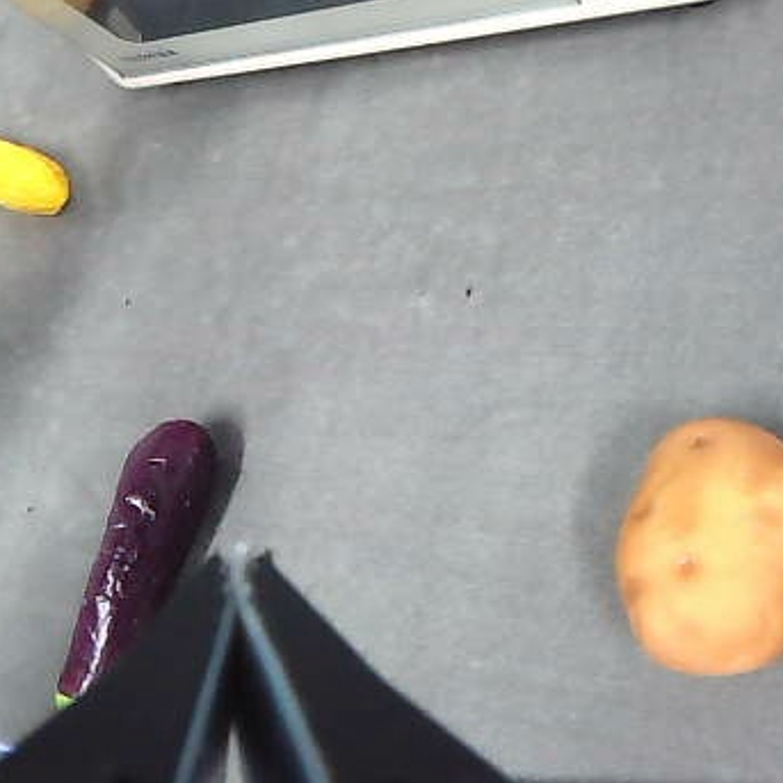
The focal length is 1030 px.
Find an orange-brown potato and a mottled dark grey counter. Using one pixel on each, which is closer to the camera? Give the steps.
Orange-brown potato: pixel (724, 544), depth ~ 34.6 cm
Mottled dark grey counter: pixel (412, 293), depth ~ 51.6 cm
Comparison: 34.6 < 51.6
Closer: orange-brown potato
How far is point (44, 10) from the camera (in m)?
0.613
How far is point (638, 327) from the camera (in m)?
0.450
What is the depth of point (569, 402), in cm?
45.2
